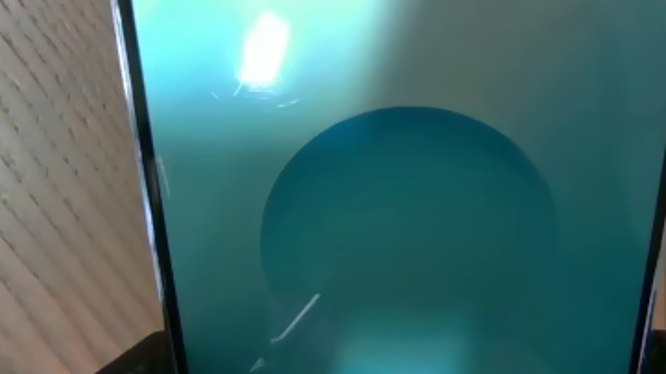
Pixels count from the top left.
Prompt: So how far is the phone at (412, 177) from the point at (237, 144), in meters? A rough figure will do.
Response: Approximately 0.02m.

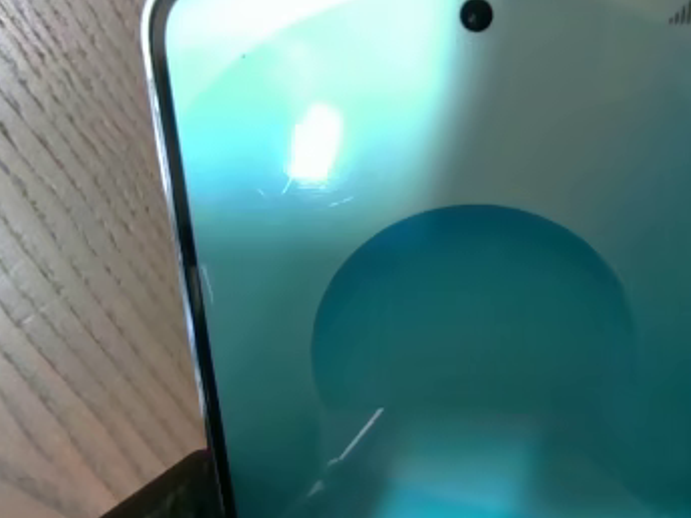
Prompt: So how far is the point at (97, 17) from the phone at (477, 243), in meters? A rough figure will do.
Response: Approximately 0.13m.

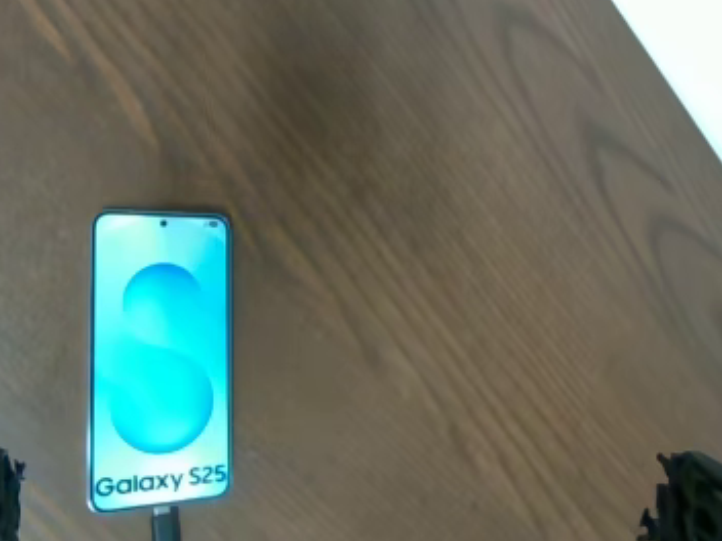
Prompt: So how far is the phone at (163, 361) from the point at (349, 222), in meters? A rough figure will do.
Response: Approximately 0.14m.

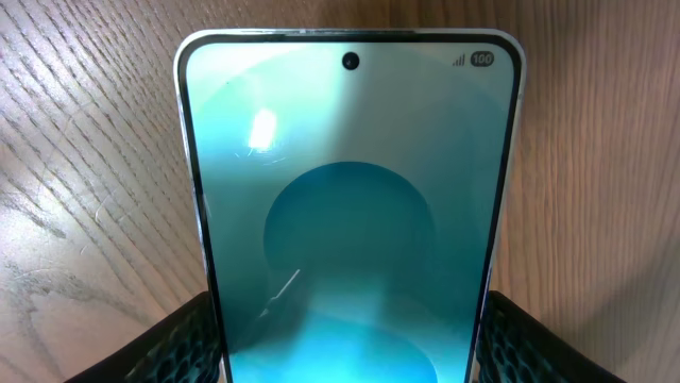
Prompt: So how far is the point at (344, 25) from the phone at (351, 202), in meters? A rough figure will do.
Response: Approximately 0.12m.

